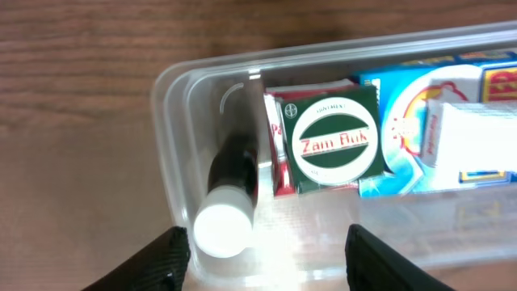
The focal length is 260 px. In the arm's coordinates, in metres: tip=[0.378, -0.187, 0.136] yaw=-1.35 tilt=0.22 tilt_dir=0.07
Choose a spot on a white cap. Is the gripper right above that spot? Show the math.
White cap: at (223, 223)
Where the gripper would land: (254, 146)
Error right in the picture ≈ -0.017 m
Error up in the picture ≈ -0.013 m
Picture right, in the arm's axes = (cos(yaw), sin(yaw)) = (cos(-1.35), sin(-1.35)) = (0.219, -0.976)
Picture up, in the arm's axes = (-sin(yaw), cos(yaw)) = (0.976, 0.219)
Move = error right * picture right + error up * picture up = -0.017 * (0.219, -0.976) + (-0.013) * (0.976, 0.219) = (-0.016, 0.014) m
New position = tip + move = (0.378, -0.187) + (-0.016, 0.014) = (0.362, -0.173) m
Length of the move = sqrt((-0.016)^2 + 0.014^2) = 0.021 m
Lined up (within 0.02 m)? 0.021 >= 0.02, so no
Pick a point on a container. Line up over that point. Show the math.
Container: at (447, 229)
Where the gripper would land: (254, 146)
Error right in the picture ≈ 0.196 m
Error up in the picture ≈ -0.086 m
Picture right, in the arm's axes = (cos(yaw), sin(yaw)) = (cos(-1.35), sin(-1.35)) = (0.219, -0.976)
Picture up, in the arm's axes = (-sin(yaw), cos(yaw)) = (0.976, 0.219)
Move = error right * picture right + error up * picture up = 0.196 * (0.219, -0.976) + (-0.086) * (0.976, 0.219) = (-0.041, -0.210) m
New position = tip + move = (0.378, -0.187) + (-0.041, -0.210) = (0.337, -0.397) m
Length of the move = sqrt((-0.041)^2 + (-0.210)^2) = 0.214 m
Lined up to begin with (within 0.02 m)? 0.214 >= 0.02, so no
